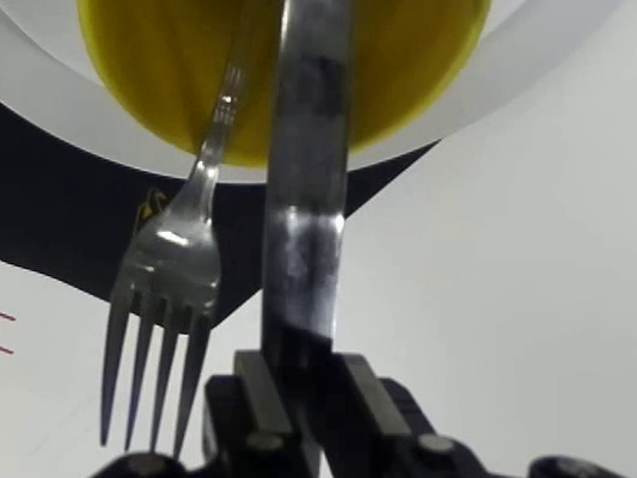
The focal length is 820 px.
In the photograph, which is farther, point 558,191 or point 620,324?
point 620,324

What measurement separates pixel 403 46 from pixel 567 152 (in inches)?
6.49

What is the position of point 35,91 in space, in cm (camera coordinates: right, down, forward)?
(-10.0, -5.3, 28.2)

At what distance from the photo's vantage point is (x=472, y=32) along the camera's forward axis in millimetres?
182

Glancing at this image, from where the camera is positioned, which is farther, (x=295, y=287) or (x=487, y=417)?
(x=487, y=417)

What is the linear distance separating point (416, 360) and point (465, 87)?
19.5 cm

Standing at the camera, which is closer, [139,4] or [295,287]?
[295,287]

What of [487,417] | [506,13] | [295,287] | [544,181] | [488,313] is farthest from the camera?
[487,417]

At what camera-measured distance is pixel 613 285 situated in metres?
0.412

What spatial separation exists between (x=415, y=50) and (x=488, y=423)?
0.344m

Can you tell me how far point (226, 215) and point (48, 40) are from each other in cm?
12.6

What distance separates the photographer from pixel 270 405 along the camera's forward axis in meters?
0.143

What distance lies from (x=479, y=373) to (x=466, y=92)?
208mm

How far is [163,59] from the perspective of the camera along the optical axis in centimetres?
20.4

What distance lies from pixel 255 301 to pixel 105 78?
245 millimetres

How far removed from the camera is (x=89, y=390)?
1.534ft

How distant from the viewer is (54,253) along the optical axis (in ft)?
1.238

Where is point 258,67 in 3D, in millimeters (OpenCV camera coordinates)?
(-15, -42, 208)

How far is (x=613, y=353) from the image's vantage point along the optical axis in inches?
17.78

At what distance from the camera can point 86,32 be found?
6.68 inches

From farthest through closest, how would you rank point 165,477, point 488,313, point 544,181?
point 488,313 → point 544,181 → point 165,477

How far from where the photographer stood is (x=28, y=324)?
42.2cm

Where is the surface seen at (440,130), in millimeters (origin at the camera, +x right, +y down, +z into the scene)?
(41, -37, 309)
